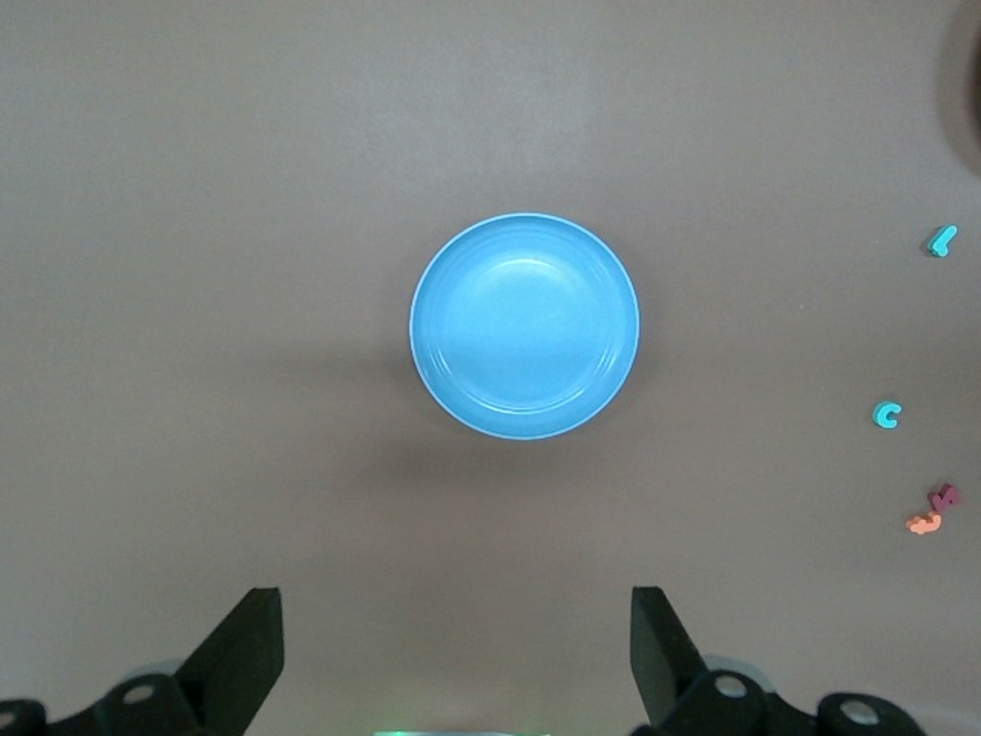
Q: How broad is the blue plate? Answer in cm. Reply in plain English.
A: That'd be about 19.7 cm.
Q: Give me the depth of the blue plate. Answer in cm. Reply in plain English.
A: Somewhere near 52.6 cm.
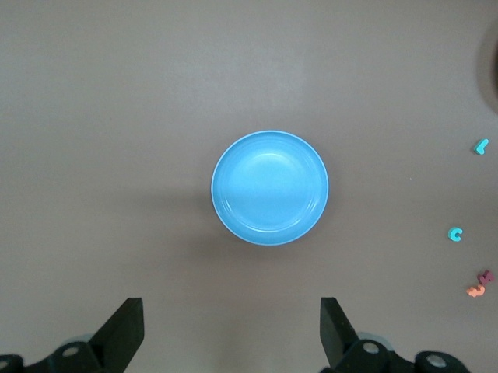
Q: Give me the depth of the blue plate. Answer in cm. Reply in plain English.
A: Somewhere near 52.3 cm.
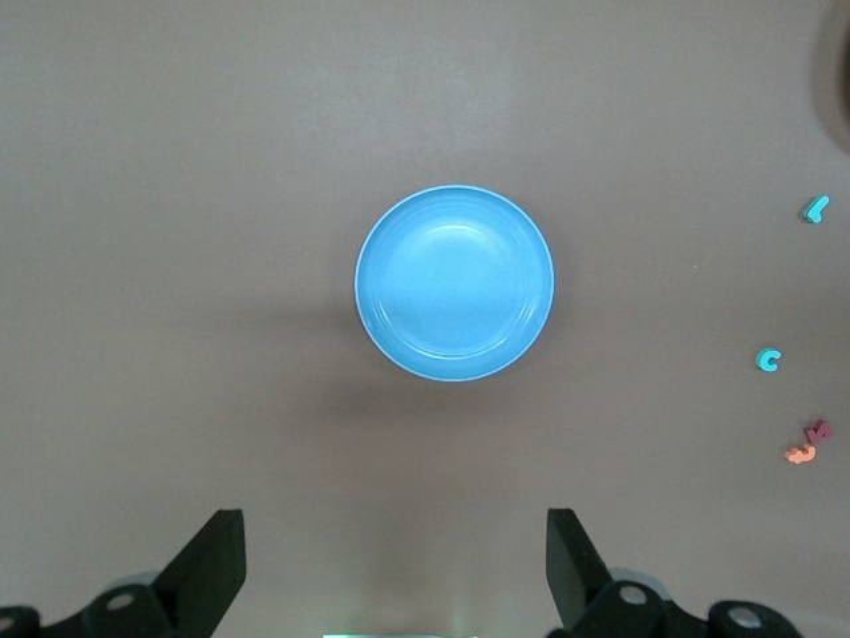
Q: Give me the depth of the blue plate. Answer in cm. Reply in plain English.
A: Somewhere near 52.7 cm.
